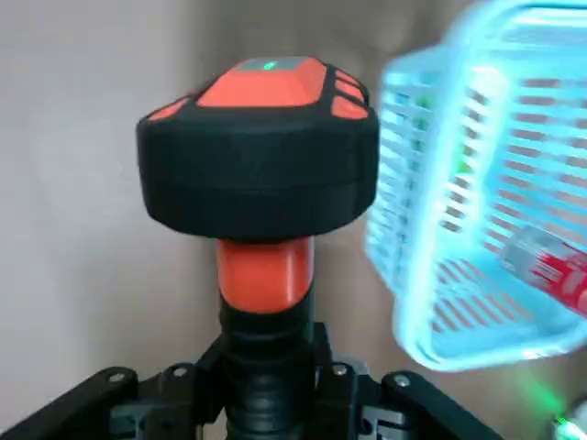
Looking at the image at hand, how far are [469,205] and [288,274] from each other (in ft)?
1.510

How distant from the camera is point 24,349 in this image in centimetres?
43.4

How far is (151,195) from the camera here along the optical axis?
9.2 centimetres

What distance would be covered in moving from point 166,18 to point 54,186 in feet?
0.681

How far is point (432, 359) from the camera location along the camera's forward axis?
332mm

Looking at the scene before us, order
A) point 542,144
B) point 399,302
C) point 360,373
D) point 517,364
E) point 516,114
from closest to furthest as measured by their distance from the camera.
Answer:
1. point 360,373
2. point 399,302
3. point 542,144
4. point 516,114
5. point 517,364

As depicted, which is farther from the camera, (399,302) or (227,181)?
(399,302)

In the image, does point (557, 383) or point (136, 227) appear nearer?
point (136, 227)

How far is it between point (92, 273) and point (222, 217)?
1.318 feet

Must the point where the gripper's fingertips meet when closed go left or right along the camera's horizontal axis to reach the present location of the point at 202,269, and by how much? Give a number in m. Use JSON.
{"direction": "left", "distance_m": 0.108}

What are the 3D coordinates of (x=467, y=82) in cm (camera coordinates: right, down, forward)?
(11.6, -9.6, 23.7)

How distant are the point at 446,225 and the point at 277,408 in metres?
0.445

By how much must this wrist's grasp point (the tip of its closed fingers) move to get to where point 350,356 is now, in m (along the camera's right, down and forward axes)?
(0.096, 0.155, 0.400)

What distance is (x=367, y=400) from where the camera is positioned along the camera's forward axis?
0.102m

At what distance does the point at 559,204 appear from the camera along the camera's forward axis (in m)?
0.390

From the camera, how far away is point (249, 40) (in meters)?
0.361

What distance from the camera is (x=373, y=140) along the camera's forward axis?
9.1 cm

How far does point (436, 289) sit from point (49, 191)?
1.520ft

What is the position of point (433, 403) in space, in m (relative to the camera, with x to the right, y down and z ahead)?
(0.036, 0.047, 0.092)

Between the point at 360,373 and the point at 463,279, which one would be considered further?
the point at 463,279

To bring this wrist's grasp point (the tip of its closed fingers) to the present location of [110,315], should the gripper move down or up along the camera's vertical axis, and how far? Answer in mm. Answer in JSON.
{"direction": "down", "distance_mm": 63}

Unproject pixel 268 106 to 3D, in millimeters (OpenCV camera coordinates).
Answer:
(-7, -30, 90)

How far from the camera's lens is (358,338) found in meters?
0.546

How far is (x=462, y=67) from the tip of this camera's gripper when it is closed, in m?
0.207

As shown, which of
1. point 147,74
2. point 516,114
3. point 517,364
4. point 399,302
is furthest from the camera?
point 517,364

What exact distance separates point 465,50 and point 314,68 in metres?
0.151

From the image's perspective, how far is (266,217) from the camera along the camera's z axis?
0.086m
